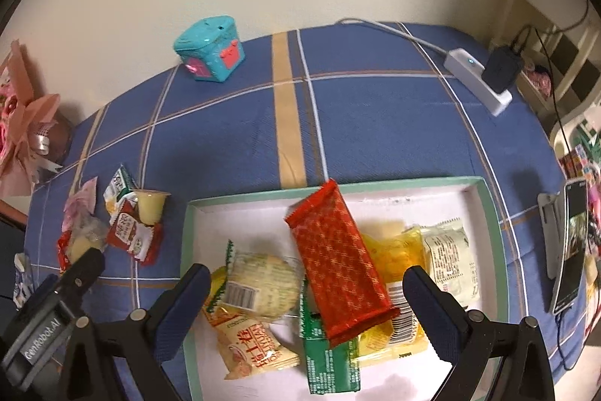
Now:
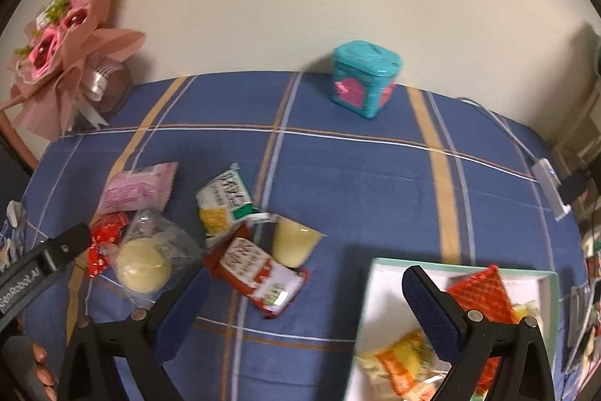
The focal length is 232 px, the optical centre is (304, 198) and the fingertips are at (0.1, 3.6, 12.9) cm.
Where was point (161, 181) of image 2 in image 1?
[88, 193]
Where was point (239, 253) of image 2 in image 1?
[122, 223]
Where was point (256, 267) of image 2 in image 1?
[129, 230]
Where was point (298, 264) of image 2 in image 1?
[154, 221]
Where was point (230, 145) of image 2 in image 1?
[126, 149]
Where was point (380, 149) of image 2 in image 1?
[224, 105]
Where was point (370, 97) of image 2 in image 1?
[209, 66]
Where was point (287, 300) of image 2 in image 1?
[145, 249]
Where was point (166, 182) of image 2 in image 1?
[91, 192]
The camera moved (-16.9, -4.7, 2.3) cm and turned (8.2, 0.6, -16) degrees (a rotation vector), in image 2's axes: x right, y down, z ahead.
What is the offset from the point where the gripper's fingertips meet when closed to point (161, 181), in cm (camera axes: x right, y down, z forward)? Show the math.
Match in image 1: (88, 193)
Lens distortion: too large to triangulate
Depth by eye ≈ 21.8 cm
Right of the camera ≈ -15.6 cm
Down from the camera ≈ -1.8 cm
From the fingertips = (right, down, depth) - fingertips = (-15.6, -1.8, 21.8) - (0.1, 3.6, 12.9) = (-15.7, -5.4, 8.9) cm
Between the fingers? no
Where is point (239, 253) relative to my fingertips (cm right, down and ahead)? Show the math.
Match in image 1: (122, 223)
Lens distortion: too large to triangulate
Depth by eye ≈ 18.4 cm
Right of the camera ≈ -5.4 cm
Down from the camera ≈ 4.6 cm
From the fingertips = (right, down, depth) - fingertips = (-5.4, 4.6, 18.4) - (0.1, 3.6, 12.9) = (-5.5, 1.0, 5.5) cm
Between the fingers? no
